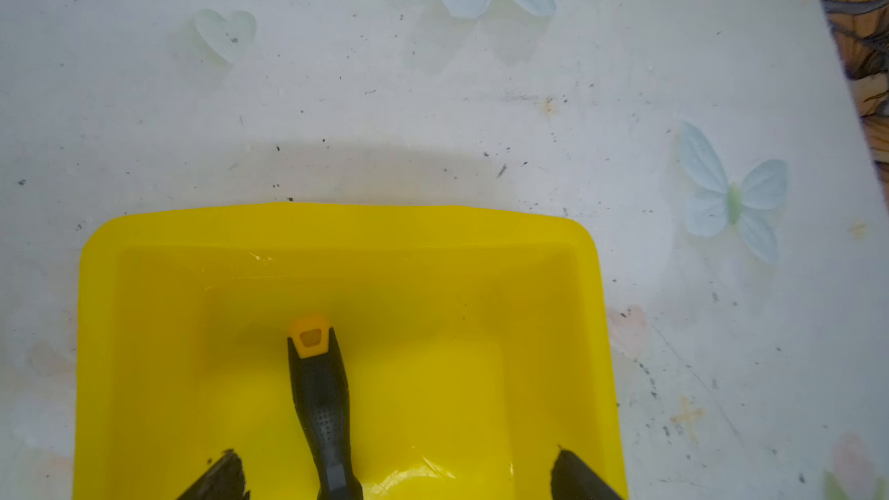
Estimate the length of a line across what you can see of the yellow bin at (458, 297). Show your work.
True span ≈ 17.9 cm
Opposite edges: (78, 395), (616, 408)
Span in pixels = sqrt((616 - 78)^2 + (408 - 395)^2) = 538 px
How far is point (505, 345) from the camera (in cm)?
19.7
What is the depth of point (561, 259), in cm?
14.6
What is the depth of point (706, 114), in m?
0.272
